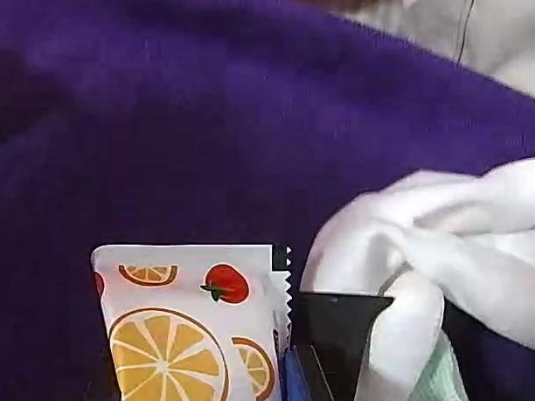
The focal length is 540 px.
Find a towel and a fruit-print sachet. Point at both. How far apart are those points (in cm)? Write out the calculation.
Towel: at (67, 189), depth ≈ 19.3 cm
Fruit-print sachet: at (194, 381), depth ≈ 10.6 cm
Gap in the image plane ≈ 6.6 cm
Depth gap = 19.3 - 10.6 = 8.7 cm
Distance = √(gap in the image plane² + depth gap²) = √(6.6² + 8.7²) = 10.9 cm
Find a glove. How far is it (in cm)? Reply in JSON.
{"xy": [478, 241], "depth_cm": 12.7}
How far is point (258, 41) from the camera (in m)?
0.202
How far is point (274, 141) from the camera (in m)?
0.195
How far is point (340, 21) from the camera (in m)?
0.184
